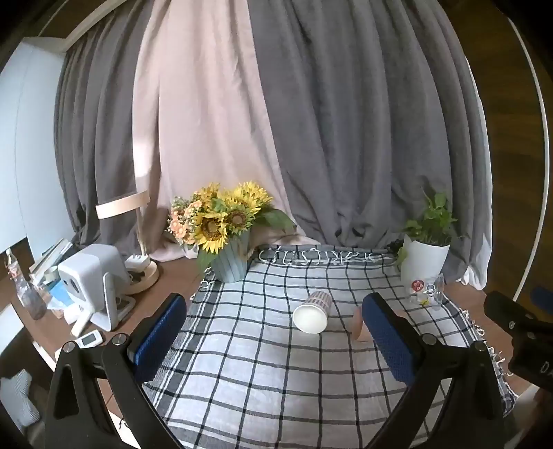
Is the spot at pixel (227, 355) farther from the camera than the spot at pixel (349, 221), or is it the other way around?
the spot at pixel (349, 221)
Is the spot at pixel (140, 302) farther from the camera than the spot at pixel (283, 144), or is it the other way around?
the spot at pixel (283, 144)
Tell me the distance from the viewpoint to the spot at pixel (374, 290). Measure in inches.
approx. 20.3 inches
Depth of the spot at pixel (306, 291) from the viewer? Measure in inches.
approx. 21.2 inches
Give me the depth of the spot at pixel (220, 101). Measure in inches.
approx. 20.6 inches
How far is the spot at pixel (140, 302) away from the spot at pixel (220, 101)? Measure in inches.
approx. 24.6 inches
